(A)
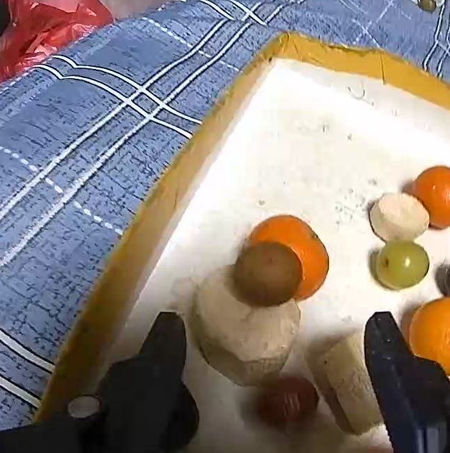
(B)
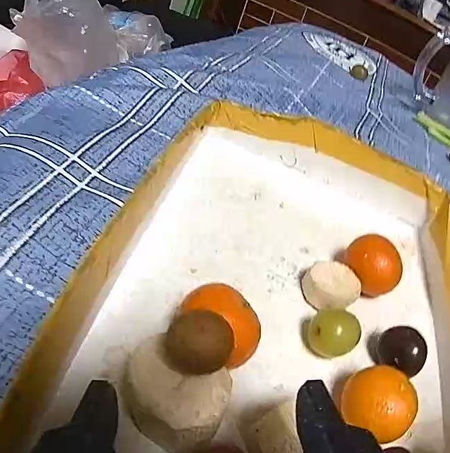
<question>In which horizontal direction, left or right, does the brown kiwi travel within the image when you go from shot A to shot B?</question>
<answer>left</answer>
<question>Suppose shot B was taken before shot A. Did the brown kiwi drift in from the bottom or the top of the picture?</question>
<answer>the bottom</answer>
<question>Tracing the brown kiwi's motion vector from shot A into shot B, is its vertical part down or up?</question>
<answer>down</answer>
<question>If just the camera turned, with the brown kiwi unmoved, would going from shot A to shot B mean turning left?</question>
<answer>no</answer>
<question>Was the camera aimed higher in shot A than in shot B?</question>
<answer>no</answer>
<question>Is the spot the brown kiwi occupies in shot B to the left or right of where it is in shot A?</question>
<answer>left</answer>
